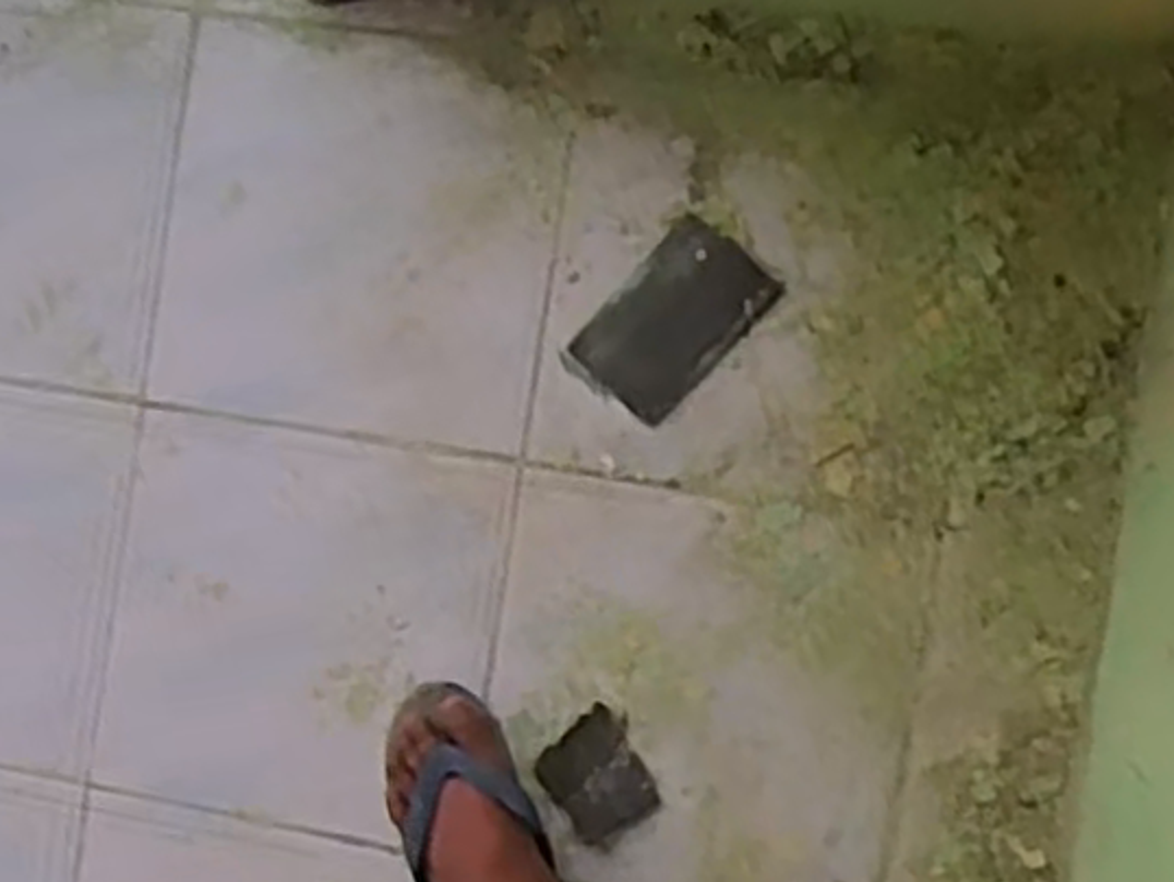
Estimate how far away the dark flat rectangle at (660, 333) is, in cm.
105.7
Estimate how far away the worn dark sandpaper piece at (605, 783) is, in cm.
107.1
